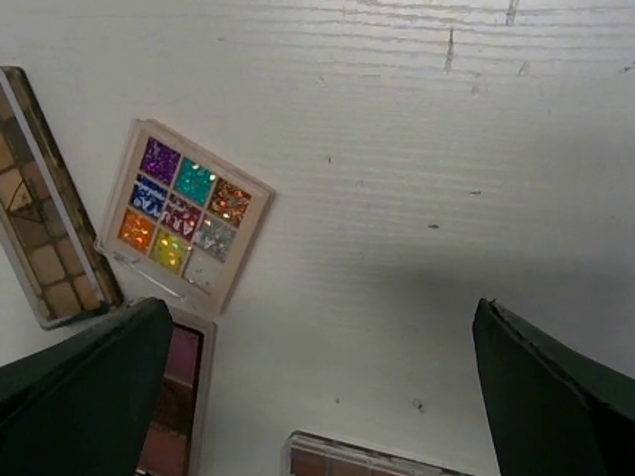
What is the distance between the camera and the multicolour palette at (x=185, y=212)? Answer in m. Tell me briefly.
I'd estimate 0.268m.
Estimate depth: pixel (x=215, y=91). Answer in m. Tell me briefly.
It's 0.253m away.
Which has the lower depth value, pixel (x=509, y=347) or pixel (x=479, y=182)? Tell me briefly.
Pretty sure it's pixel (x=509, y=347).
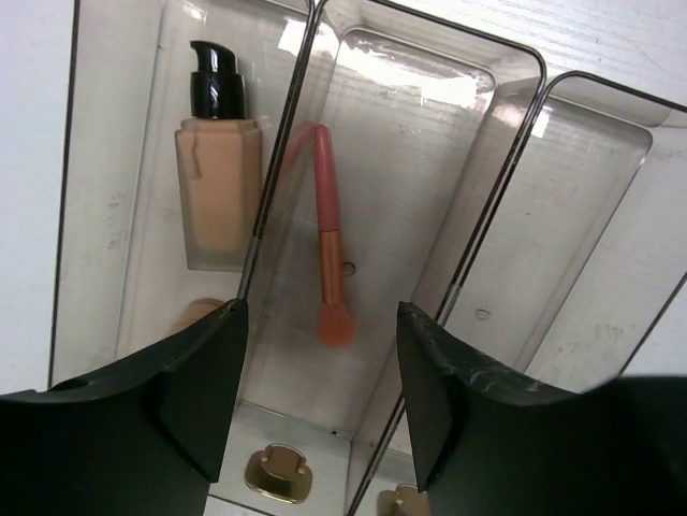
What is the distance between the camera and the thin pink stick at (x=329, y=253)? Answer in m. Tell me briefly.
I'd estimate 0.215m.
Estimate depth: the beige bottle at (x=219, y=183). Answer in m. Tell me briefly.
It's 0.187m away.
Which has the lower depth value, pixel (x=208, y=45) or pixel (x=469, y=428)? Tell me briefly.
Pretty sure it's pixel (x=469, y=428).
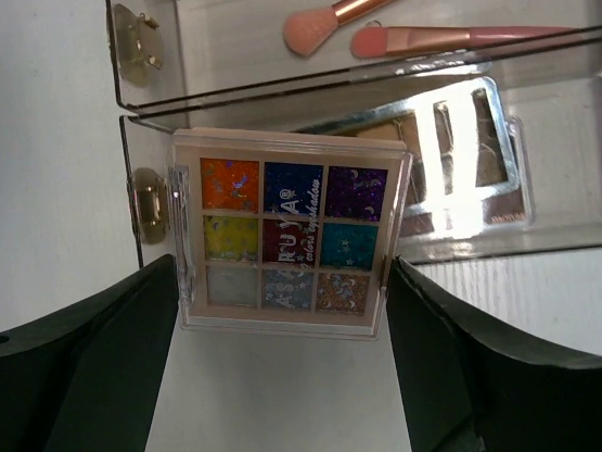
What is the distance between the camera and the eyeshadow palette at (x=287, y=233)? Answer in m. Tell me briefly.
I'd estimate 0.139m.
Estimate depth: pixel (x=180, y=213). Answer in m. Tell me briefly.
It's 0.139m away.
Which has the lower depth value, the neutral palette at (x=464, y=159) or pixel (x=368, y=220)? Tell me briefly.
Pretty sure it's pixel (x=368, y=220).
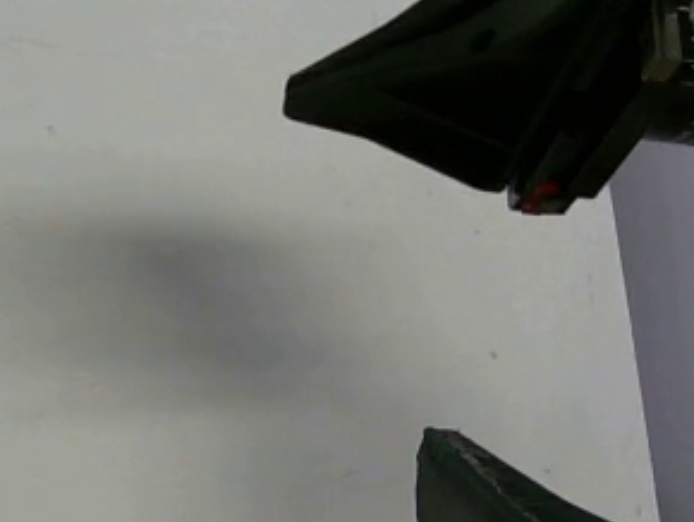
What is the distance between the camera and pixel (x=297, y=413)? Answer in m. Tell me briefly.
I'd estimate 0.511m.
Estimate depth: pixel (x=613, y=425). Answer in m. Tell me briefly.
It's 0.750m away.
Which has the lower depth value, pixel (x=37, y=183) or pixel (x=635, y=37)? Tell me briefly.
Pretty sure it's pixel (x=635, y=37).
